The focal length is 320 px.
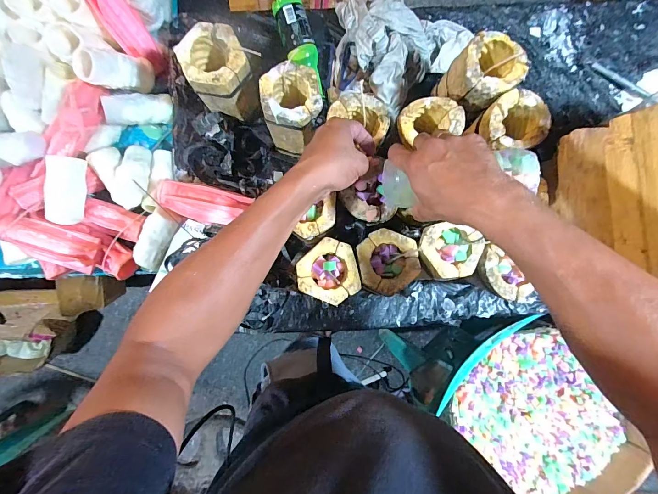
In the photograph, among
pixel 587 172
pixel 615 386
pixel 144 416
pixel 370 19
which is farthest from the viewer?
pixel 370 19

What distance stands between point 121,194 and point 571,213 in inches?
29.52

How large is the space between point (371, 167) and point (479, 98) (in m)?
0.200

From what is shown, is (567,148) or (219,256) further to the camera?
(567,148)

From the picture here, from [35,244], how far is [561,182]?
86.3cm

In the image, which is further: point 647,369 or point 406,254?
point 406,254

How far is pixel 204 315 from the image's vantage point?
0.310 meters

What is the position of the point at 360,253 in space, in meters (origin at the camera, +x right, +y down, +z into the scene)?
(0.046, 0.009, 0.460)

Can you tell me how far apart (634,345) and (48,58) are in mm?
888

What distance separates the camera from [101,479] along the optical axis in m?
0.183

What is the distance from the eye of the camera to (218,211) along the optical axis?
557 mm

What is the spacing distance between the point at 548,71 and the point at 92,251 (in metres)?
0.903

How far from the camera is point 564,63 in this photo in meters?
0.617

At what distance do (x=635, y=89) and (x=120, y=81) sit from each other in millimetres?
942

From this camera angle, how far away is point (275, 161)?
0.611m

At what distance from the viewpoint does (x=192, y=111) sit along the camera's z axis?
1.965 ft

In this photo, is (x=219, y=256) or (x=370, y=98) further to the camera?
(x=370, y=98)

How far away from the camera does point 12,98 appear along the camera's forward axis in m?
0.594

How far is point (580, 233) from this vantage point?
28.1 centimetres

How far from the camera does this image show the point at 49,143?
1.936ft

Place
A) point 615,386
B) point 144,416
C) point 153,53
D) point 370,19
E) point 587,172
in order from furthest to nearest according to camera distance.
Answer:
point 153,53 > point 370,19 > point 587,172 > point 615,386 > point 144,416

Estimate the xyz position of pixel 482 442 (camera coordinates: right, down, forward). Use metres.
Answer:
(0.372, 0.474, 0.781)

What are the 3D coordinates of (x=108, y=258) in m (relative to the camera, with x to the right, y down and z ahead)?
(-0.400, 0.020, 0.583)
